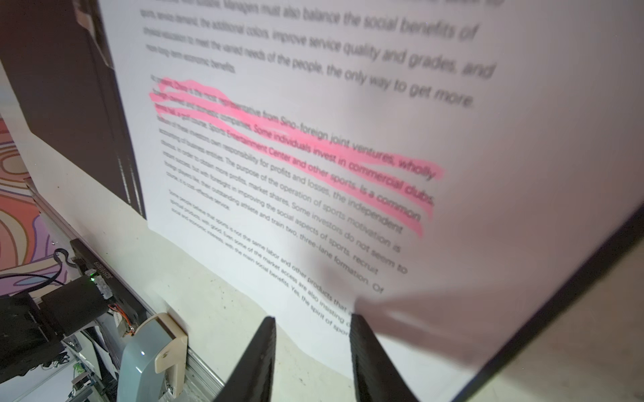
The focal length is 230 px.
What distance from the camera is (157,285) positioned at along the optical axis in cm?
24.8

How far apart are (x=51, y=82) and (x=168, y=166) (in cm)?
16.8

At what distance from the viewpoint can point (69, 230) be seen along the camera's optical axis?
0.395 meters

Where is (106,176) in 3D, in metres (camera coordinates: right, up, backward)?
(-0.189, 0.021, -0.208)

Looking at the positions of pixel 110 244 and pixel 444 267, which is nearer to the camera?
pixel 444 267

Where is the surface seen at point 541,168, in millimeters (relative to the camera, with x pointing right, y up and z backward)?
(57, 7, -55)

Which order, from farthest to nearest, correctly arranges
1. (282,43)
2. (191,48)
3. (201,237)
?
(201,237) → (191,48) → (282,43)

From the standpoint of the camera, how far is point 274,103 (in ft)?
0.279

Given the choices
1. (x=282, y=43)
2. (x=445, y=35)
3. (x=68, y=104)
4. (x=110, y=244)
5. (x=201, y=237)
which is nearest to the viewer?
(x=445, y=35)

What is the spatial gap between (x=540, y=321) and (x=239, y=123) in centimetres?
12.3

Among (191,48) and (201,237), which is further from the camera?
(201,237)

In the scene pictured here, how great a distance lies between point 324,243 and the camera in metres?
0.100

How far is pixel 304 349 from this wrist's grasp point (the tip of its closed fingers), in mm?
56

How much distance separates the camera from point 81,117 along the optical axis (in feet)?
0.618

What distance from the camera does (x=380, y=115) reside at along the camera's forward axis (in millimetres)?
68

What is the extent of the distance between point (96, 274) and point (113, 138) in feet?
0.927

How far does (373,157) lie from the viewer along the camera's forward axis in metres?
0.074

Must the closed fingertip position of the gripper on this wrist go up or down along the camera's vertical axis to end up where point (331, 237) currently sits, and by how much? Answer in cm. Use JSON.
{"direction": "up", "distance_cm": 3.6}

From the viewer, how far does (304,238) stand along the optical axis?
10.5 centimetres

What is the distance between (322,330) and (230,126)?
4.28 inches

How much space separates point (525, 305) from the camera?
6.8cm

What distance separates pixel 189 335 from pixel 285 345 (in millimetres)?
162

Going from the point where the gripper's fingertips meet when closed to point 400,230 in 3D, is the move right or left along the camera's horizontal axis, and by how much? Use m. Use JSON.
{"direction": "right", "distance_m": 0.033}

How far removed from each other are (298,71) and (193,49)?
53 millimetres

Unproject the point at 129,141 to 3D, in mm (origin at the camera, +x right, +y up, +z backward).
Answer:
(-126, 38, -157)

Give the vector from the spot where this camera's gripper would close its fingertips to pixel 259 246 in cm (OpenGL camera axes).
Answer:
(-2.7, 2.7, -3.0)

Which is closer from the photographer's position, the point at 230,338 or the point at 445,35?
the point at 445,35
